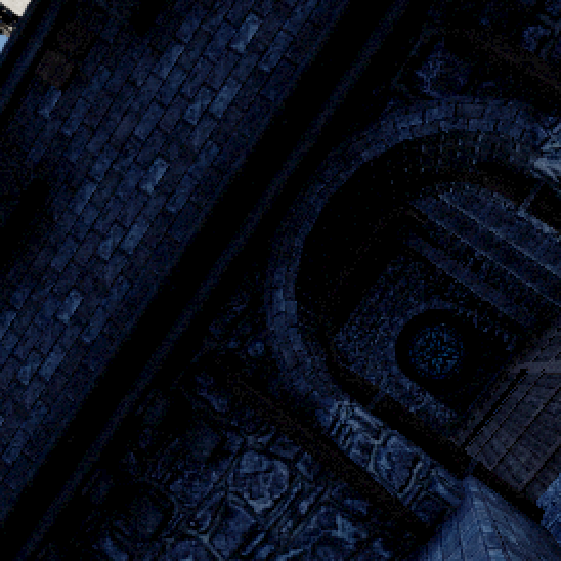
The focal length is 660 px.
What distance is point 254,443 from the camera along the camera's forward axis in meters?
6.30

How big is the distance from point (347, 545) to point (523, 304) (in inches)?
741

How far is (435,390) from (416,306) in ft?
10.8

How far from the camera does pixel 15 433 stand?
6374 mm

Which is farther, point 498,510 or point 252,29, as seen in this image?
point 252,29

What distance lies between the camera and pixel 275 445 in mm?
6256

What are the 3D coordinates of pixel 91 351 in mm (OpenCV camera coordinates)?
(-1846, 724, 6305)

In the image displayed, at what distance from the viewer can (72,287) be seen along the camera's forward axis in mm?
6438

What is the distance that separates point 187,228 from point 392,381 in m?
18.6

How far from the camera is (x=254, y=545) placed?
6.16 metres

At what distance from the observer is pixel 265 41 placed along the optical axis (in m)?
6.31

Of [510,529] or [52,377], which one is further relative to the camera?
[52,377]

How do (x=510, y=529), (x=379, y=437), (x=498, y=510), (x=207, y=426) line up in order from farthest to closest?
(x=207, y=426)
(x=379, y=437)
(x=498, y=510)
(x=510, y=529)

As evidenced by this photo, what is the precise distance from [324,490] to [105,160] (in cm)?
380

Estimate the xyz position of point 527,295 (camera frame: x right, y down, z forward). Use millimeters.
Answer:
(8514, 717, 23069)

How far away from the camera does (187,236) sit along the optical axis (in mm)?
6173

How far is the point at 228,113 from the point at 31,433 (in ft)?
11.9

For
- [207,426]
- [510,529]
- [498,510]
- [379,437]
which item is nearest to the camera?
[510,529]

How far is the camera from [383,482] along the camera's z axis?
5.78m

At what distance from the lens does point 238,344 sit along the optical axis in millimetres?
6479

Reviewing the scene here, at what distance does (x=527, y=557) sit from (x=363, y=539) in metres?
2.18

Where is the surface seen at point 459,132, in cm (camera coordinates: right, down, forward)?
(161, -127, 624)

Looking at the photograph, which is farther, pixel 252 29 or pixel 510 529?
pixel 252 29
